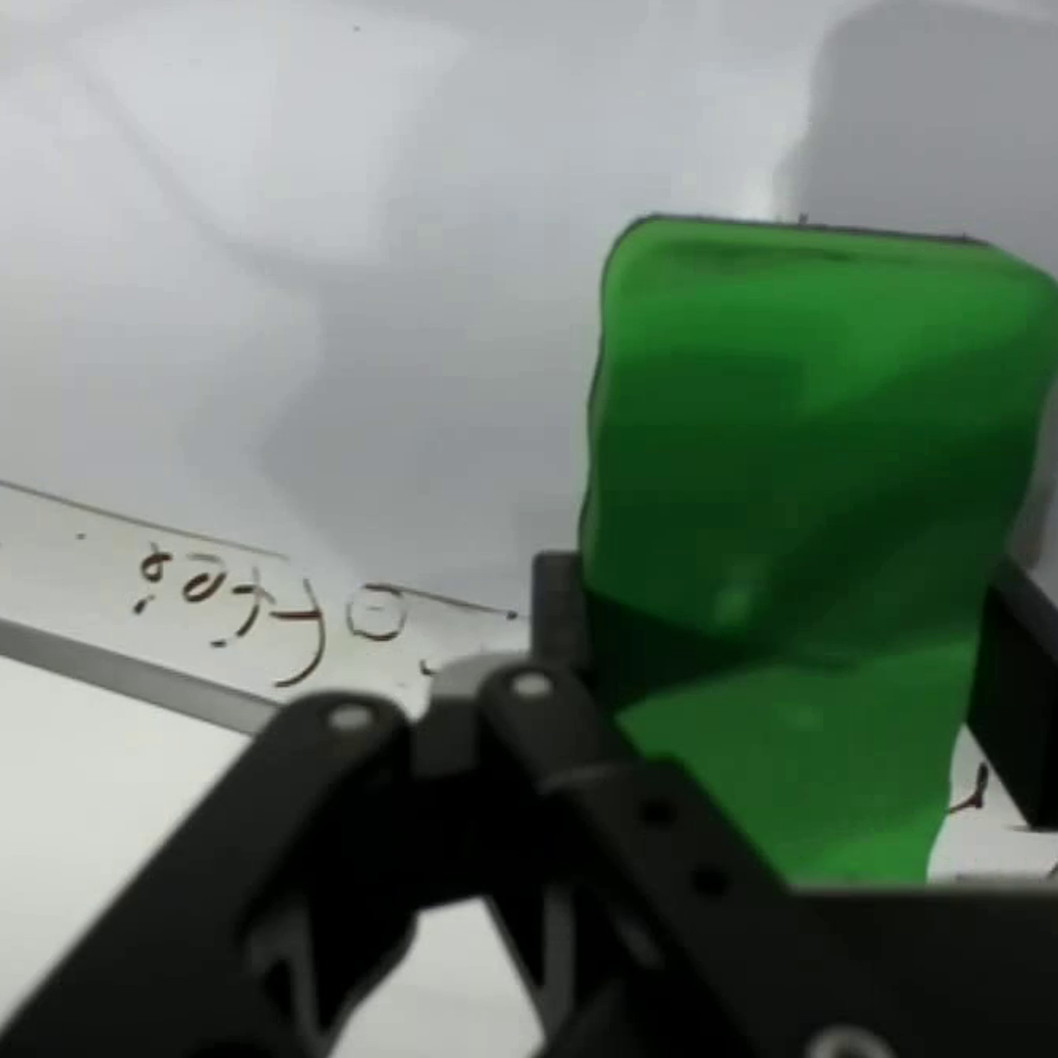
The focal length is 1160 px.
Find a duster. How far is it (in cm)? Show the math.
Position in the image: (820, 395)
Edges: (581, 530), (991, 574)
Size in the image = sqrt((991 - 581)**2 + (574 - 530)**2) = 412 px
Actual size ~ 5.3 cm
Distance from the camera = focal length * actual size / size in the image = 1160 * 5.3 / 412 = 14.9 cm
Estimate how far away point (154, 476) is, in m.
0.314
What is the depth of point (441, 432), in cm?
27.9
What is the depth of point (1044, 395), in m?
0.142
